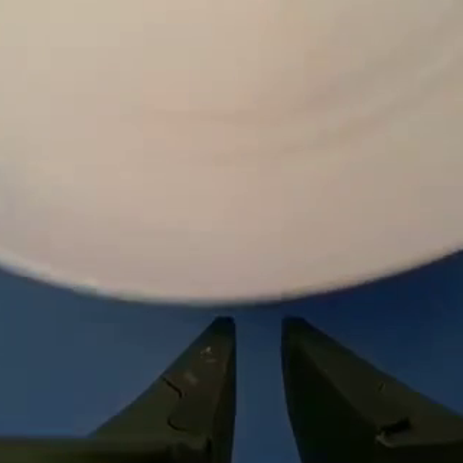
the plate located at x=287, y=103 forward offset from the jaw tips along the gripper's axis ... 2.9 cm
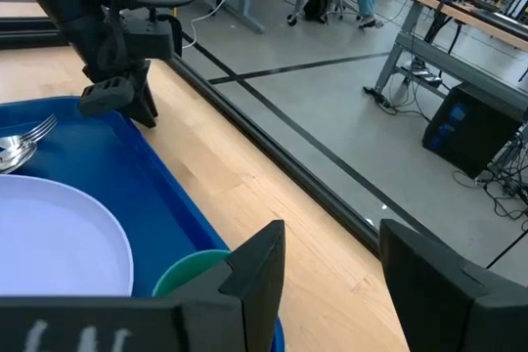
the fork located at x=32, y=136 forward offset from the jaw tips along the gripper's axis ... 27.1 cm
